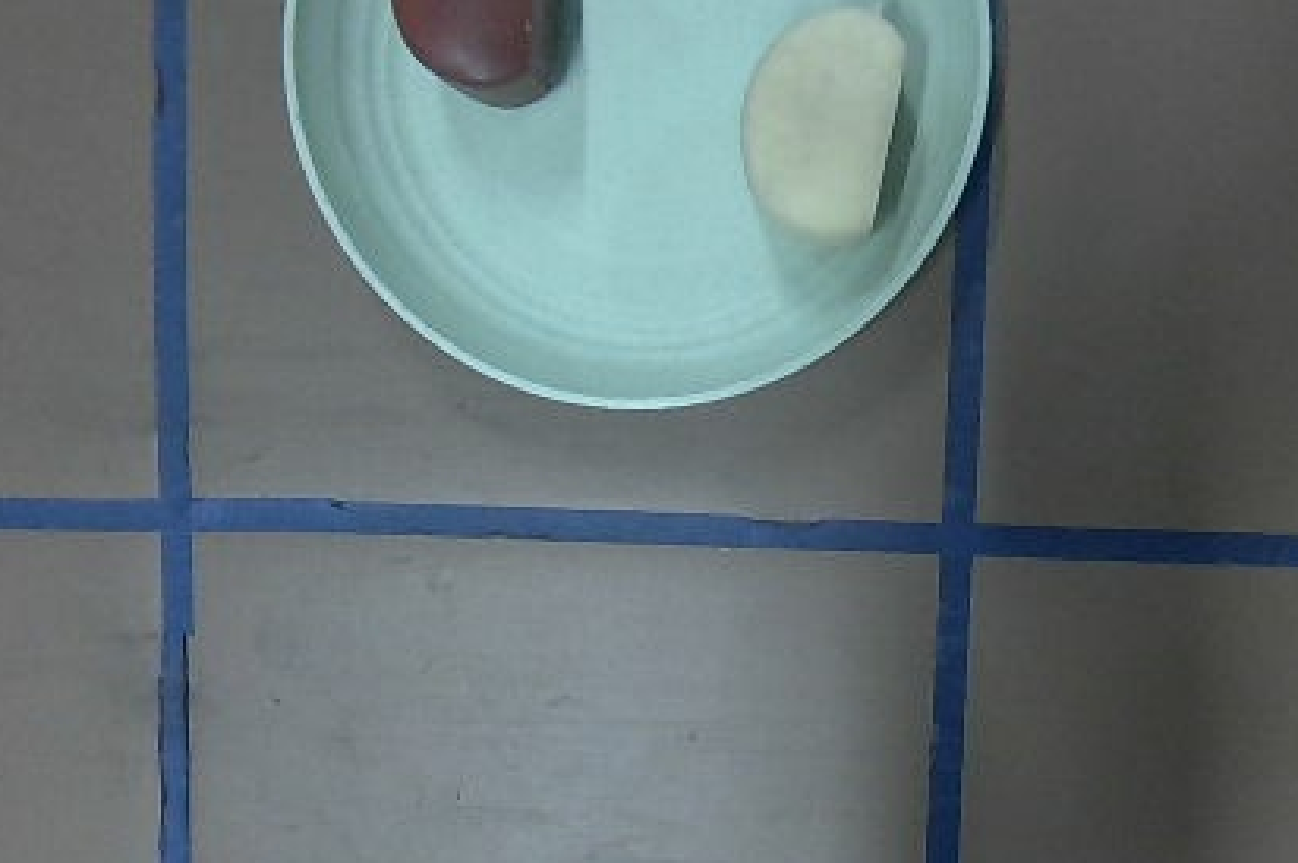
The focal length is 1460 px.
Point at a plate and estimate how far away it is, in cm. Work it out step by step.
Location: (578, 240)
Endpoints: (288, 88), (987, 88)
Size in the image = 987 - 288 = 699 px
Actual size ~ 19.8 cm
Distance = focal length * actual size / size in the image = 1460 * 19.8 / 699 = 41.4 cm
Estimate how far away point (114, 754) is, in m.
0.456
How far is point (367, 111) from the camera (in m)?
0.426
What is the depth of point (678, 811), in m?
0.451
